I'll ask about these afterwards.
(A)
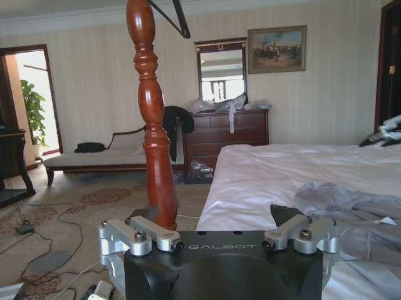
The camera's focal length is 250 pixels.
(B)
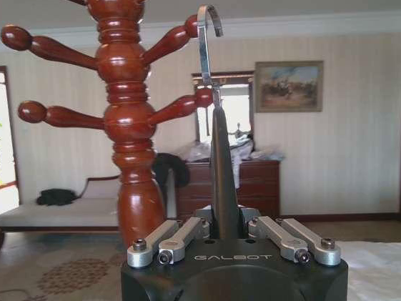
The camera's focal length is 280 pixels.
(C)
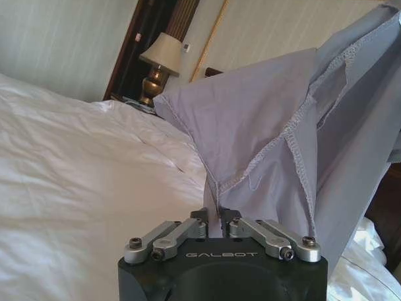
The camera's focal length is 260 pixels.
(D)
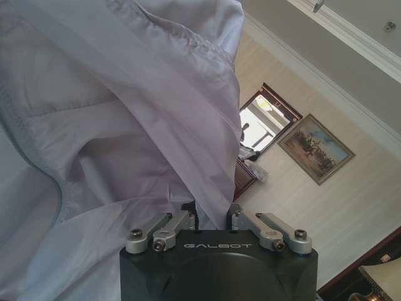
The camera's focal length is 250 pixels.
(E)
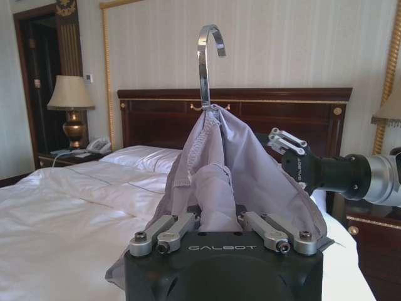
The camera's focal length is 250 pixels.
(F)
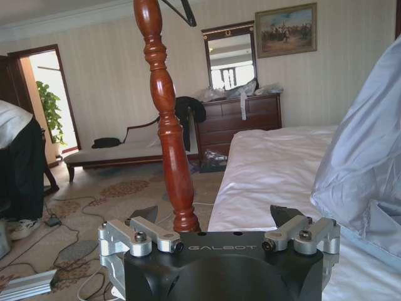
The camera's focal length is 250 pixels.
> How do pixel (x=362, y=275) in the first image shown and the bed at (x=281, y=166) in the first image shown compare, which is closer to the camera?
Pixel (x=362, y=275) in the first image shown
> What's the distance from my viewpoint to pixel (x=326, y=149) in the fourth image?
333 centimeters
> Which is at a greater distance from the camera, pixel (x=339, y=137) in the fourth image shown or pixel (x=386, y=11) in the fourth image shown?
Pixel (x=339, y=137) in the fourth image shown
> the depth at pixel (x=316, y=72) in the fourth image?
345 centimeters
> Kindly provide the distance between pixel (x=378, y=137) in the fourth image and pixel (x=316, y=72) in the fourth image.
119 centimeters
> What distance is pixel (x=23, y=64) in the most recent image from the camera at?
434 centimeters
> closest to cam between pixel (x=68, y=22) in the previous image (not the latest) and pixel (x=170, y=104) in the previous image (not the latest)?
Pixel (x=170, y=104) in the previous image (not the latest)
